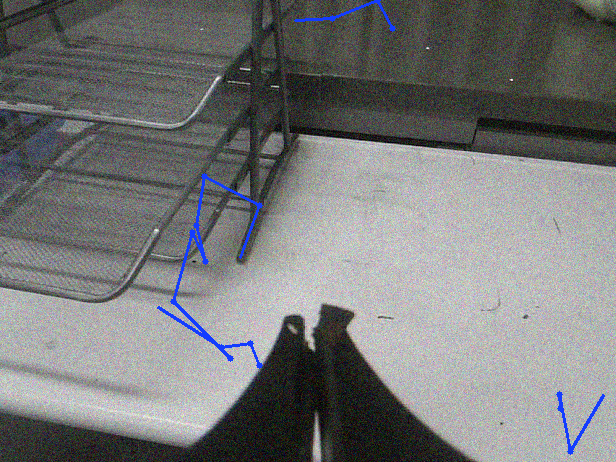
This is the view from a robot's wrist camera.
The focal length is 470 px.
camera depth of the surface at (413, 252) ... 20.0 inches
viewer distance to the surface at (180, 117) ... 15.3 inches
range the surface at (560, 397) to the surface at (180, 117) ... 14.8 inches
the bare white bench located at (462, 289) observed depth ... 18.4 inches
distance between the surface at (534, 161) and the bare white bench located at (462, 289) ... 11.9 inches
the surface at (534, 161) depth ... 26.3 inches
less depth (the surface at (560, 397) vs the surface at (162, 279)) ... The surface at (560, 397)
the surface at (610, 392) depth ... 14.9 inches
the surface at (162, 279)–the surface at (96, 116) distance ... 6.4 inches
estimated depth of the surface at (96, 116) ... 15.3 inches
